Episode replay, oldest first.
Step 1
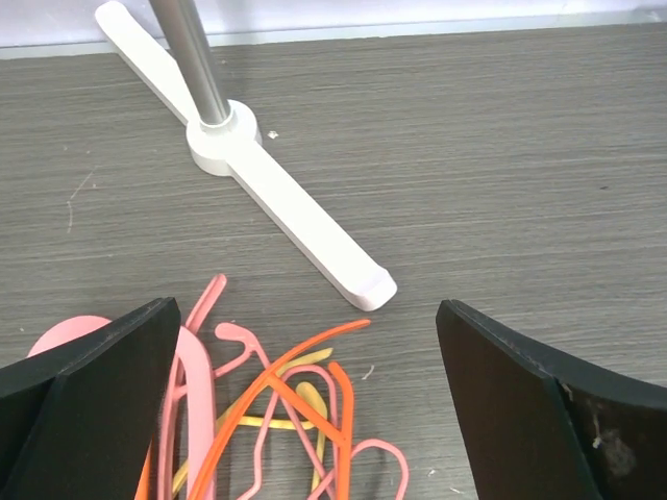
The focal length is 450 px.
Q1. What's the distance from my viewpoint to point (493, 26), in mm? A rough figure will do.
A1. 440 mm.

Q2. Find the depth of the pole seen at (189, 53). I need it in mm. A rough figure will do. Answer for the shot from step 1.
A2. 274 mm.

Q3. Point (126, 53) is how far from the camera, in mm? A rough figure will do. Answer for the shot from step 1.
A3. 394 mm.

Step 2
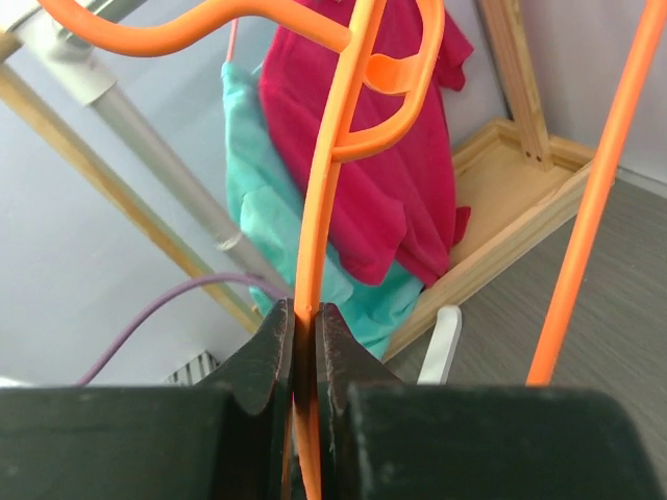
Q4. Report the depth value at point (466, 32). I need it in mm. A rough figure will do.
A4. 710 mm.

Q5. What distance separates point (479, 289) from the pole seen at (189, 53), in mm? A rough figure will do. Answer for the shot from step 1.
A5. 254 mm.

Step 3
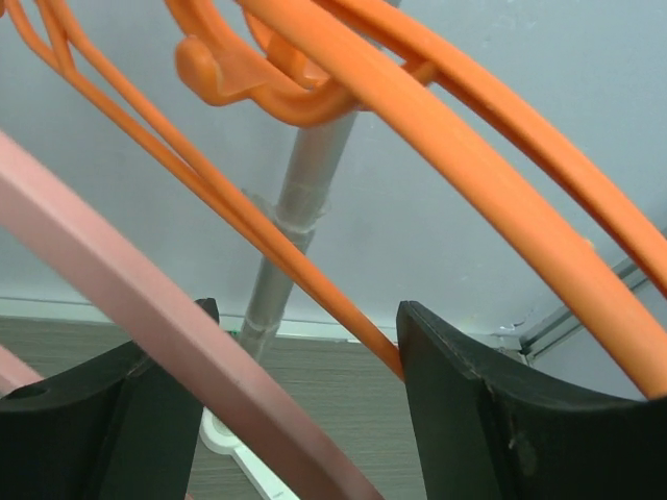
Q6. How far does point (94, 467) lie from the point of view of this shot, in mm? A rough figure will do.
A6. 65 mm.

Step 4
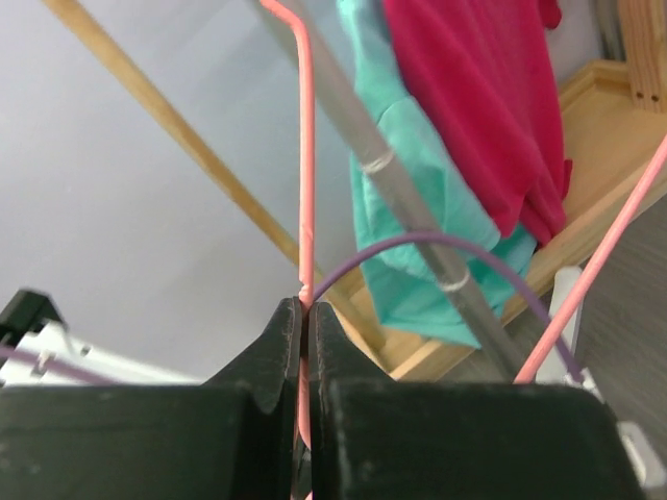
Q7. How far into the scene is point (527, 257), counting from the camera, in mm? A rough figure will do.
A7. 536 mm.

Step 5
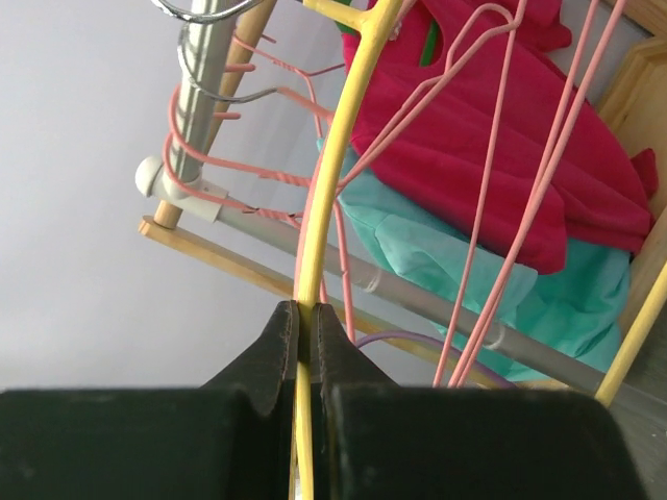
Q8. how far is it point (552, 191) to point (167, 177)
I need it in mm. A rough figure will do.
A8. 356 mm.

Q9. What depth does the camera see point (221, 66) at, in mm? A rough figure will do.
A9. 224 mm.

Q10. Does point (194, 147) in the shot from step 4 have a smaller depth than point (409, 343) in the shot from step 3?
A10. No.

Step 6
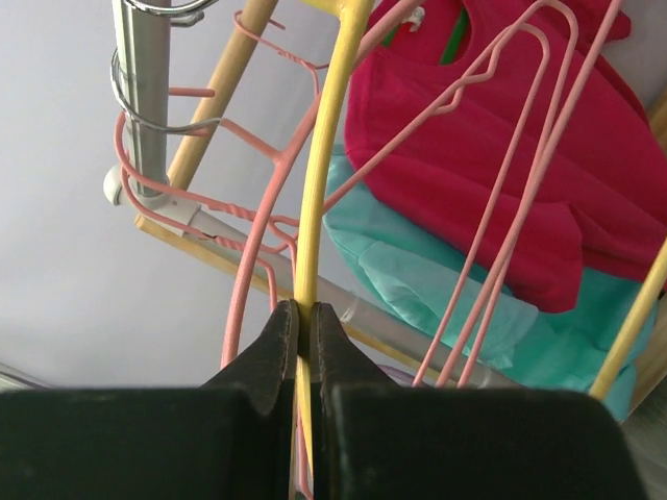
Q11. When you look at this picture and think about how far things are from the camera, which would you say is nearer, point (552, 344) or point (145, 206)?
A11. Point (145, 206).

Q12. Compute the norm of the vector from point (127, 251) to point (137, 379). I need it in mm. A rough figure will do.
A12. 244 mm.

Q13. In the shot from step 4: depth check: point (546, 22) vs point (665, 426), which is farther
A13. Point (546, 22).

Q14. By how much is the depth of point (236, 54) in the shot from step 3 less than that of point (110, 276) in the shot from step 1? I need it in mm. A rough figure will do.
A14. 222 mm.

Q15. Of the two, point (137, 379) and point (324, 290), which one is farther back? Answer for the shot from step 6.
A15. Point (137, 379).

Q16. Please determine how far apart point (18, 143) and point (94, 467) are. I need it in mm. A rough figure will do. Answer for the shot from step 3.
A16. 383 mm.

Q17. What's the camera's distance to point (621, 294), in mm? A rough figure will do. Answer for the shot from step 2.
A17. 552 mm.

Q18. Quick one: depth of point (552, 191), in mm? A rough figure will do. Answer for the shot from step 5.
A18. 445 mm.

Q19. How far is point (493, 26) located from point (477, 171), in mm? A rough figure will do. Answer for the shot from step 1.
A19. 168 mm.

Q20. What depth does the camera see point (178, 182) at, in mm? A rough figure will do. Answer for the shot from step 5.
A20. 298 mm.

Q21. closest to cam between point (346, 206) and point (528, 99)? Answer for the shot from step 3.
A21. Point (528, 99).

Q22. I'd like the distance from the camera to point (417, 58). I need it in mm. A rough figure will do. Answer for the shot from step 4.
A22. 335 mm.

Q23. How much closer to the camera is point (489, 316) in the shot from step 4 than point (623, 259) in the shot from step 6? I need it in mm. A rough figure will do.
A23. 97 mm.

